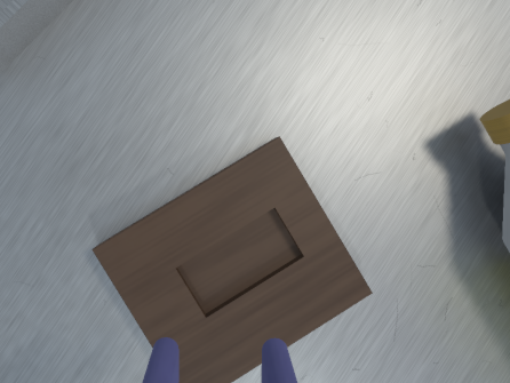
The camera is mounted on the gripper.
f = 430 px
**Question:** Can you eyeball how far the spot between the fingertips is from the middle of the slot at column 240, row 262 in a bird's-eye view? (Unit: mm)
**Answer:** 17

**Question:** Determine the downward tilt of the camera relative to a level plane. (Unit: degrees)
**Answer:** 81

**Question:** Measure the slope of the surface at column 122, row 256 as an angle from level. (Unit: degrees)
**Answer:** 0

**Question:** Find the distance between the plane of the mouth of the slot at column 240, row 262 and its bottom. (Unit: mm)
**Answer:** 6

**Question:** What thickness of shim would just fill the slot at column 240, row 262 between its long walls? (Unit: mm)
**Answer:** 29

